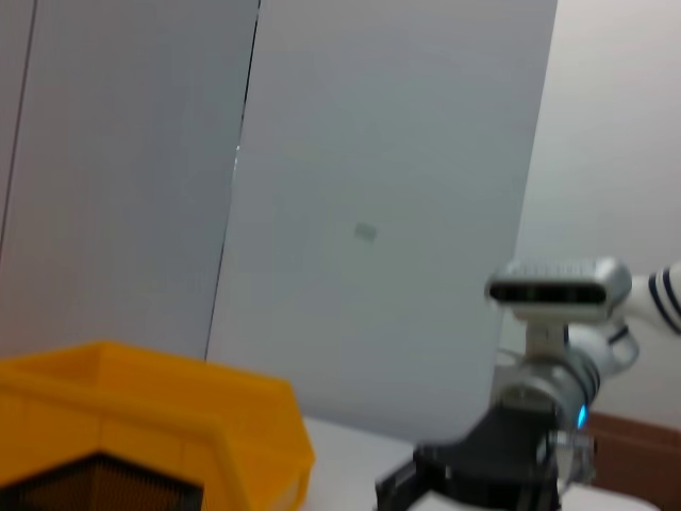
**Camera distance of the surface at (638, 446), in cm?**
241.3 cm.

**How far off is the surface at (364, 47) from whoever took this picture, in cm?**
89.3 cm.

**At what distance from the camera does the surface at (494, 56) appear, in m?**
0.873 m.

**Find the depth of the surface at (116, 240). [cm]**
67.9 cm.

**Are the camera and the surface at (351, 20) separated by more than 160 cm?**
No.

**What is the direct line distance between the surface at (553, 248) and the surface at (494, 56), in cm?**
140.6 cm.

